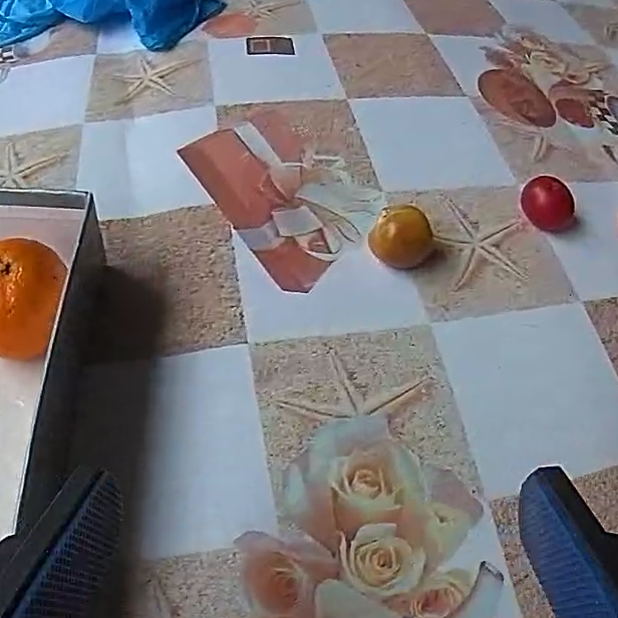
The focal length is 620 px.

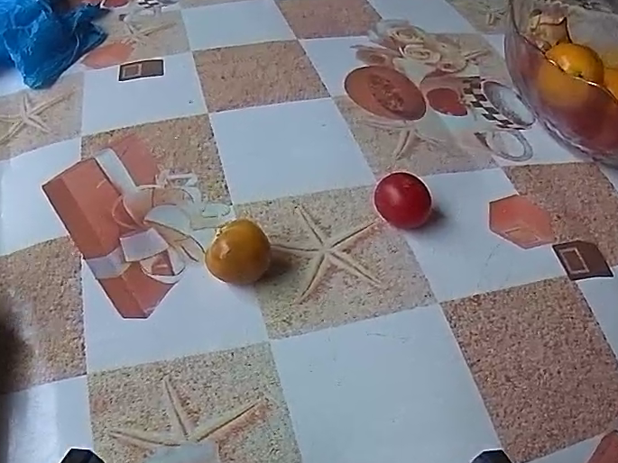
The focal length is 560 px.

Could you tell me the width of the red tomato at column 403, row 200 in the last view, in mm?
23
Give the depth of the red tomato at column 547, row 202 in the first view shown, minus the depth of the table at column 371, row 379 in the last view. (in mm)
53
